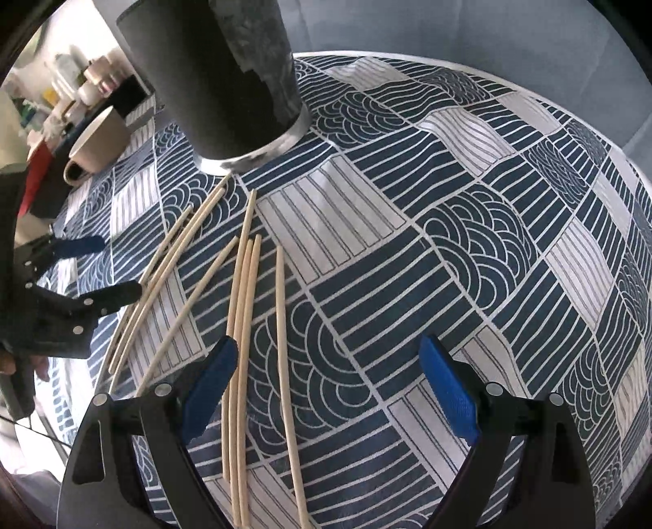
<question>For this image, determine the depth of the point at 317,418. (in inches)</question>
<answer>~4.5 in</answer>
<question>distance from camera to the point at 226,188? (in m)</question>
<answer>~0.178 m</answer>
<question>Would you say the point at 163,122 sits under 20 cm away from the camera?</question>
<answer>no</answer>
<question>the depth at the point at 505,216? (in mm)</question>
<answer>~138 mm</answer>
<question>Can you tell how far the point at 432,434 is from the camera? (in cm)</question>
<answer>~10.1 cm</answer>
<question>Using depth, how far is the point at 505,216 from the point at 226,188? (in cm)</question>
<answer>~20.8 cm</answer>
